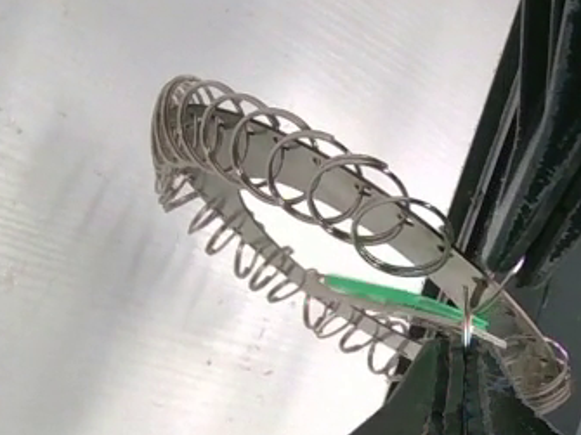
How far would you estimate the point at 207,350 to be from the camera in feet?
1.177

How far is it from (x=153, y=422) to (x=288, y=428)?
0.065 metres

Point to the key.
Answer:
[396,298]

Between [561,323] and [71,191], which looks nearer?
[71,191]

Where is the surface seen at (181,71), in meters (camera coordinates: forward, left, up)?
(0.353, 0.045, 0.063)

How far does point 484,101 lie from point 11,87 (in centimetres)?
23.8

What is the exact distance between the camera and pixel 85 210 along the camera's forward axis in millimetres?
337

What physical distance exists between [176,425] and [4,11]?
18.2 cm

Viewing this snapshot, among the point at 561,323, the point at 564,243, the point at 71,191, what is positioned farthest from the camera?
the point at 561,323

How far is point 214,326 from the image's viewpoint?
35.9cm

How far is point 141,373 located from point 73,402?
2.8 centimetres

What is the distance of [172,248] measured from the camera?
35.2 centimetres

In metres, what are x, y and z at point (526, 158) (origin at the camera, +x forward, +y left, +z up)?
(0.139, -0.045, 0.011)

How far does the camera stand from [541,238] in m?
0.144

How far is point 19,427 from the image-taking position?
32.7cm

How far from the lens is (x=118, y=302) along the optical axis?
0.343 m

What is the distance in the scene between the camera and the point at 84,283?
1.104 feet

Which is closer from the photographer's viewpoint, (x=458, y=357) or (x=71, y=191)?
(x=458, y=357)
